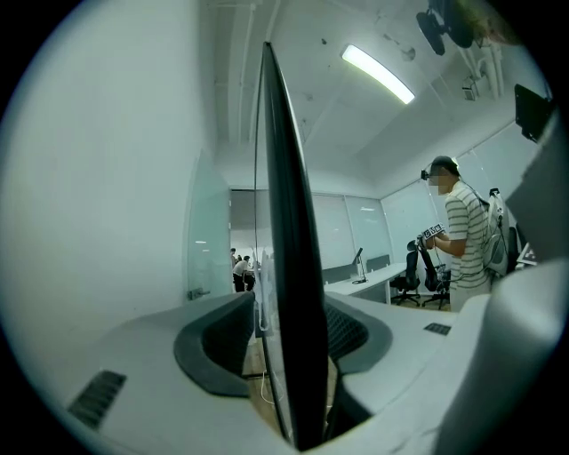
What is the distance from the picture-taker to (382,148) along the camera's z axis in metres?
2.42

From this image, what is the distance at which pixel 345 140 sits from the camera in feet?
8.21

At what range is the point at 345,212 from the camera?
2346 millimetres

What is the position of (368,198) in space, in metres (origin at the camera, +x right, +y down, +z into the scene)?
(1.894, -0.614, 2.626)

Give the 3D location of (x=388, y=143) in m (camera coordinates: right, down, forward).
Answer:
(2.379, -1.873, 2.270)

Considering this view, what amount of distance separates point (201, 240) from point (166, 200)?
480 mm

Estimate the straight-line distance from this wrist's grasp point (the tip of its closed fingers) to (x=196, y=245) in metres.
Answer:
1.09

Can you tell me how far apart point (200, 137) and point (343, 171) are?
2.63m

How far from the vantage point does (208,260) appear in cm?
111.6

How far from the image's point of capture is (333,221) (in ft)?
7.32

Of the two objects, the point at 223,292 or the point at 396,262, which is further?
the point at 396,262

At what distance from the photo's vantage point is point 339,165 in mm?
2599

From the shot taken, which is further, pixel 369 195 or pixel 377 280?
pixel 369 195

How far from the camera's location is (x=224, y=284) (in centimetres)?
135.7

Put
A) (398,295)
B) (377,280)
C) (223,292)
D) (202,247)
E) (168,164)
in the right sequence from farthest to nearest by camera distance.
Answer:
(398,295), (377,280), (223,292), (202,247), (168,164)

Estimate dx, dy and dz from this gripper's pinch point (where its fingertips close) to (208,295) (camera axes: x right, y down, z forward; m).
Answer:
(-0.635, 0.534, 0.871)

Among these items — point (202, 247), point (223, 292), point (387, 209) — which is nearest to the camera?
point (202, 247)

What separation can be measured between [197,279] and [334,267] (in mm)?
1880

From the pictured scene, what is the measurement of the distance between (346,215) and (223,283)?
88.36 inches

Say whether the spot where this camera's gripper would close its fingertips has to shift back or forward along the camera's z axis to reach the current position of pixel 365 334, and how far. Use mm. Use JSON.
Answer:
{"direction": "back", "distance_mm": 60}

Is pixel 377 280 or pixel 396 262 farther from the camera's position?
pixel 396 262

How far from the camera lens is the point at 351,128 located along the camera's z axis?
2164 millimetres

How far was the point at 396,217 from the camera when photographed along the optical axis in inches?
94.68

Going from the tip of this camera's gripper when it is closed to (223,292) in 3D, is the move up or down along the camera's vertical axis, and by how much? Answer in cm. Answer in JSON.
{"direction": "down", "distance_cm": 66.1}

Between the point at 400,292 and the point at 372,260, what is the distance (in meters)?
1.04

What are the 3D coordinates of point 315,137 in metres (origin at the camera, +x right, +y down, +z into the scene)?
(0.665, -1.816, 2.393)

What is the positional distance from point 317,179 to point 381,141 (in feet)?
6.63
